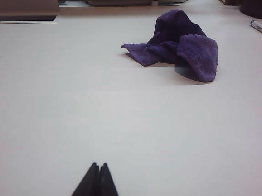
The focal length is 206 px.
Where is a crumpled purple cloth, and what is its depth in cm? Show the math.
Position in the image: (178, 44)
Endpoints: (167, 63), (182, 11)
Apparent span = sqrt((182 - 167)^2 + (63 - 11)^2) = 54 px
Physical span: about 10.9 cm
Depth = focal length * physical span / apparent span = 206 * 10.9 / 54 = 41.6 cm
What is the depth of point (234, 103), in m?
0.312
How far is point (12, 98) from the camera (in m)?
0.323
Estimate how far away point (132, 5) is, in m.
0.726
